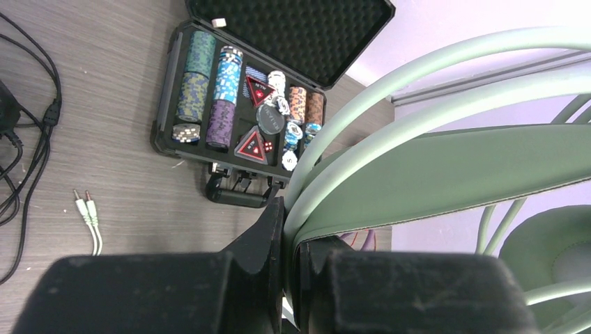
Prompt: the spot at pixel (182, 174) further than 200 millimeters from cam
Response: yes

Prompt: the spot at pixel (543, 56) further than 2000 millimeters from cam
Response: no

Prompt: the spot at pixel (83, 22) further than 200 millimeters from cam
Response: yes

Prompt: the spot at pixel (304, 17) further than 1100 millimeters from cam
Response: no

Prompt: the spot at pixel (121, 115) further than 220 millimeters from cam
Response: yes

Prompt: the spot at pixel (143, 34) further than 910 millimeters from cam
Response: no

